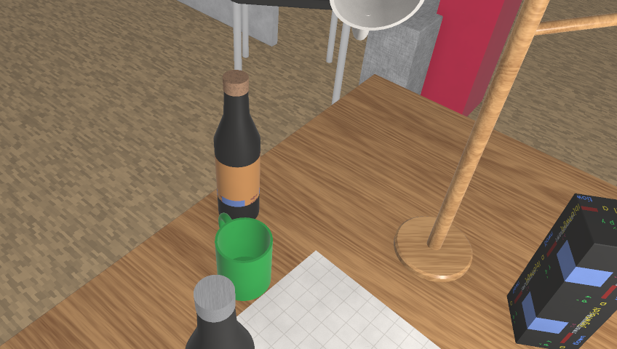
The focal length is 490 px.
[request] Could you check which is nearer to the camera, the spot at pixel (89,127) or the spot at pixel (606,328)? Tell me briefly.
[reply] The spot at pixel (606,328) is closest.
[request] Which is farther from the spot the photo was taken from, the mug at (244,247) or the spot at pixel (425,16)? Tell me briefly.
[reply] The more distant is the spot at pixel (425,16).
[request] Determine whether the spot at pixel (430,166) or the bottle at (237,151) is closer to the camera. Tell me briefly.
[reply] It's the bottle at (237,151).
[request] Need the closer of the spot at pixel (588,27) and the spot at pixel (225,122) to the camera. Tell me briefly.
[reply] The spot at pixel (588,27), by the look of it.
